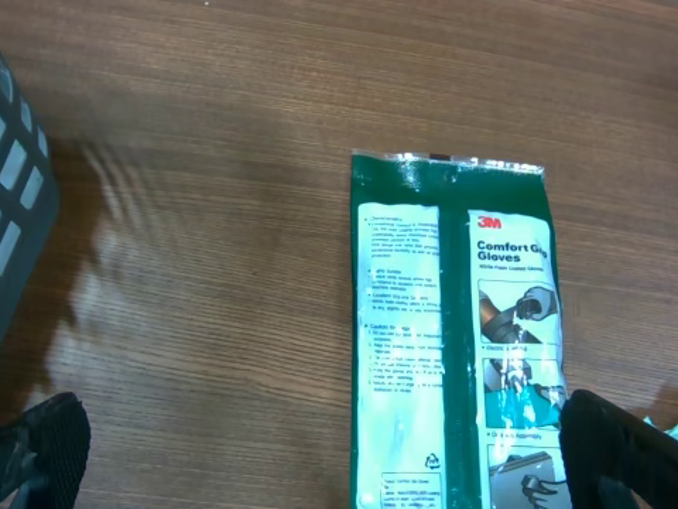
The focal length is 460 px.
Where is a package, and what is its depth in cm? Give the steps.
Pixel: (459, 381)
Edges: (355, 330), (560, 330)
Size in the image = 560 - 355 = 205 px
Physical size ~ 12.3 cm
Distance = focal length * physical size / size in the image = 460 * 12.3 / 205 = 27.6 cm
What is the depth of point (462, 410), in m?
0.26
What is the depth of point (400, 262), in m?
0.28
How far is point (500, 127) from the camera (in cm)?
34.0
